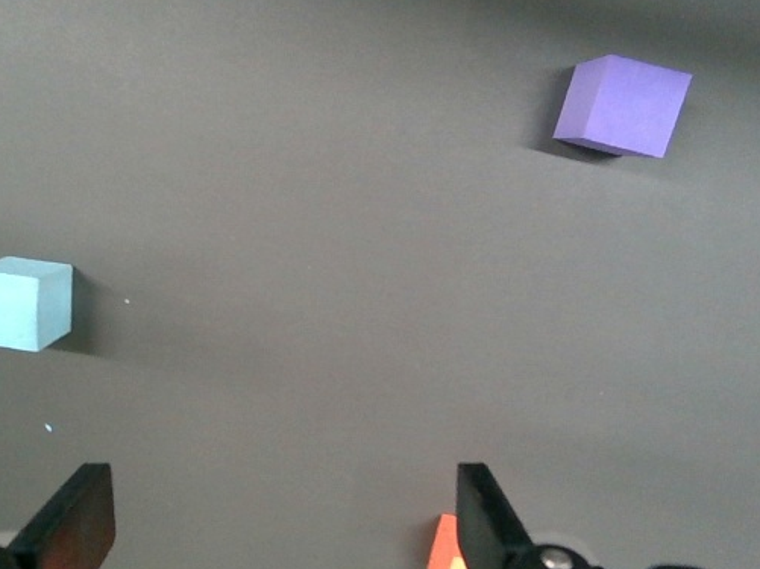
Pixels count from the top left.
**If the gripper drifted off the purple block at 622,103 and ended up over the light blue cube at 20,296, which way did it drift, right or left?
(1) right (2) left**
(2)

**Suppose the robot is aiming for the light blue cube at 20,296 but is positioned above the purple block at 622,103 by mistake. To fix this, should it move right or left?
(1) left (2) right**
(1)

